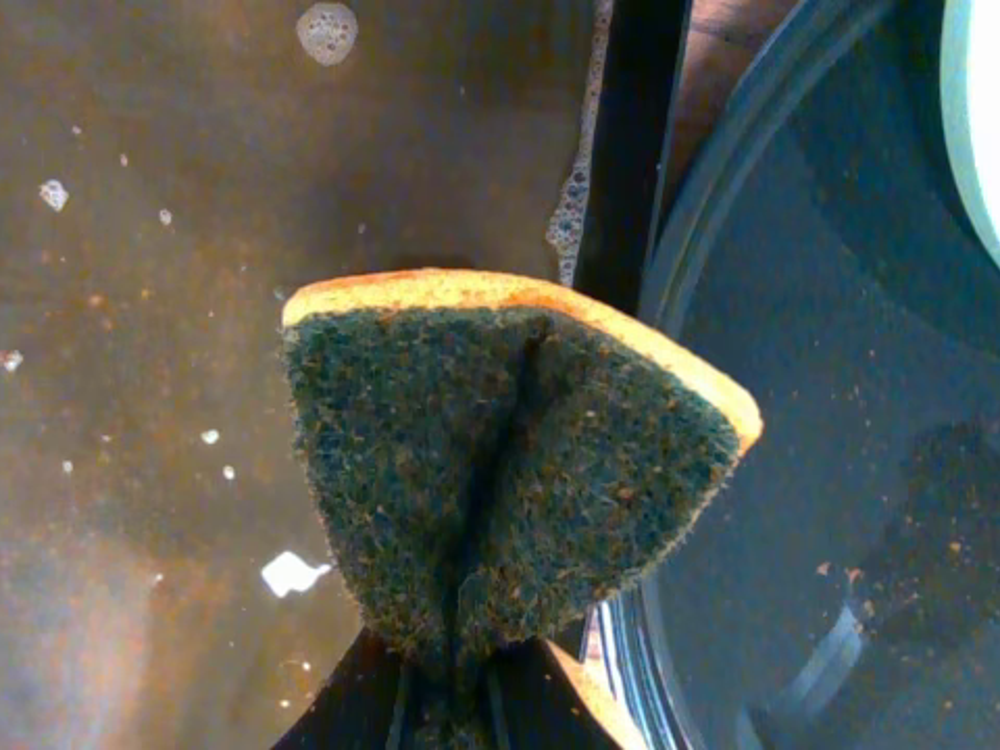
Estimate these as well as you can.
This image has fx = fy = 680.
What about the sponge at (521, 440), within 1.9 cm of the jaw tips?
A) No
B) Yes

A

